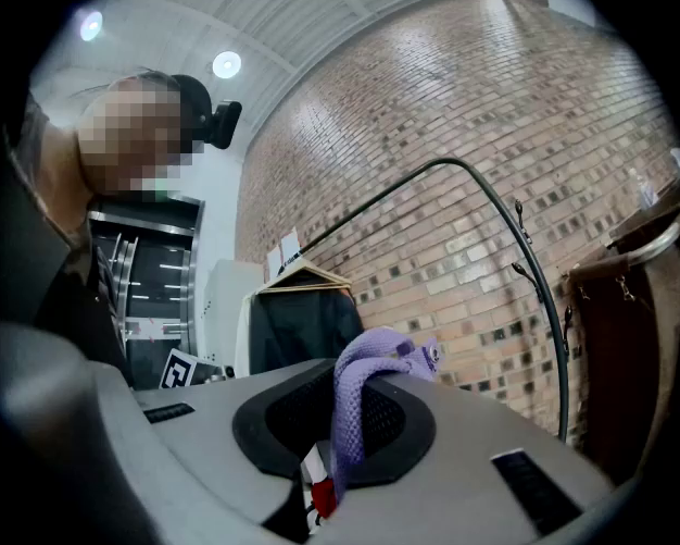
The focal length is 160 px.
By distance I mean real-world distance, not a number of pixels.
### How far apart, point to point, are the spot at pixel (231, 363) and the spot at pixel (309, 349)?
83.1 cm.

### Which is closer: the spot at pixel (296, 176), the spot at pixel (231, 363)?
The spot at pixel (231, 363).

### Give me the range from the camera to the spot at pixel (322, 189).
108.2 cm.

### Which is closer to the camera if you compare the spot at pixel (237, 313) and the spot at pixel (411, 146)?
The spot at pixel (411, 146).

